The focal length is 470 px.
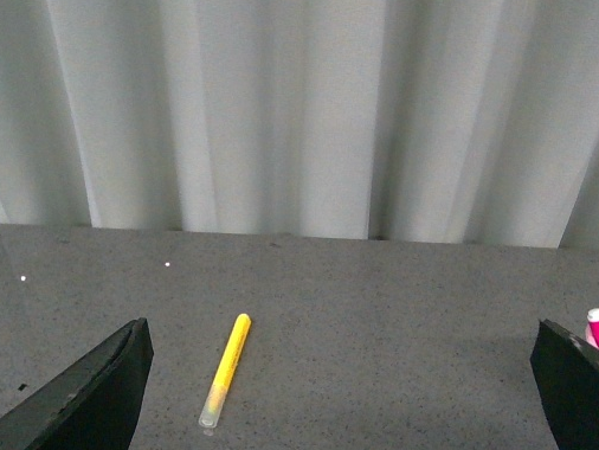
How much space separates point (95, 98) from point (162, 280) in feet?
0.77

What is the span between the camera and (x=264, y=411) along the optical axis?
405 millimetres

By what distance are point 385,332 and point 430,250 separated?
197mm

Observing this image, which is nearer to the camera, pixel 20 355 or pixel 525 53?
pixel 20 355

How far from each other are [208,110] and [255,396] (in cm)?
33.8

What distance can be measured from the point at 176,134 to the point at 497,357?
45.6cm

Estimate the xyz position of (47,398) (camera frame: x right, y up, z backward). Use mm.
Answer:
(-39, -27, -72)

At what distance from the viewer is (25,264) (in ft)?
1.92

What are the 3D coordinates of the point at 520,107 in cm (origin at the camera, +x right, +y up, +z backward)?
(28.3, 15.1, -61.1)

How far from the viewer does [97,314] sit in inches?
19.98

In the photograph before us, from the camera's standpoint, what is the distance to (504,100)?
1.962ft

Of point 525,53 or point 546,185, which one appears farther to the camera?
point 546,185

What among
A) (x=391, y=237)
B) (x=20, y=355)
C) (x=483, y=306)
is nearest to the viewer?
(x=20, y=355)

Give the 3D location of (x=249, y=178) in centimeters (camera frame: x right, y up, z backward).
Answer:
(-6.7, 6.2, -63.2)

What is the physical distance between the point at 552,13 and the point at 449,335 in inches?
15.12

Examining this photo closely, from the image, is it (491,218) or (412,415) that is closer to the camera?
(412,415)

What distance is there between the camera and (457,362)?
0.47 meters

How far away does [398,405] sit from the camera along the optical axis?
417 mm

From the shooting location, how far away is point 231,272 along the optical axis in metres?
0.59

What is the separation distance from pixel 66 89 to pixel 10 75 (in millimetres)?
83

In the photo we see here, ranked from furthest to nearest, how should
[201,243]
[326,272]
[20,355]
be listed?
[201,243]
[326,272]
[20,355]

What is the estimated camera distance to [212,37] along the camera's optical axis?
0.53 meters

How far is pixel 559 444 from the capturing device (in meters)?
0.09
